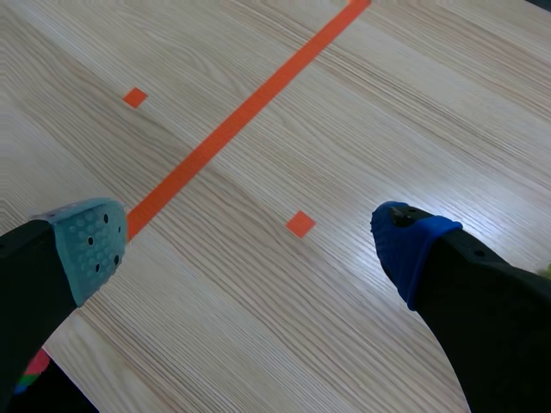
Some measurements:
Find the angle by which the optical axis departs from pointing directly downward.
21 degrees.
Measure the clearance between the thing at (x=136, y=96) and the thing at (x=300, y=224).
20.1 cm.
